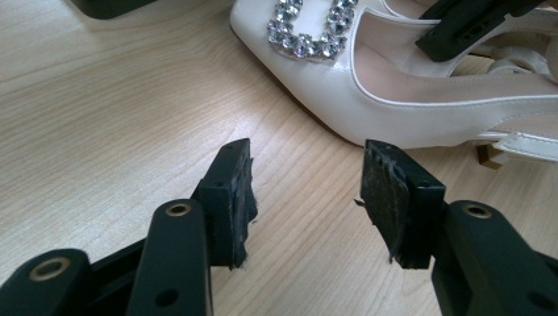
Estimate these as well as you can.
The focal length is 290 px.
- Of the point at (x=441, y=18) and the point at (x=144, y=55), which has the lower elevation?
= point at (x=144, y=55)
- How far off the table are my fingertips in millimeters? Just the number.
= 44
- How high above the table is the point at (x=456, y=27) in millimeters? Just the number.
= 56
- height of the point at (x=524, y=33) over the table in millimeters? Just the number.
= 58
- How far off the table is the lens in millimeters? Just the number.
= 145
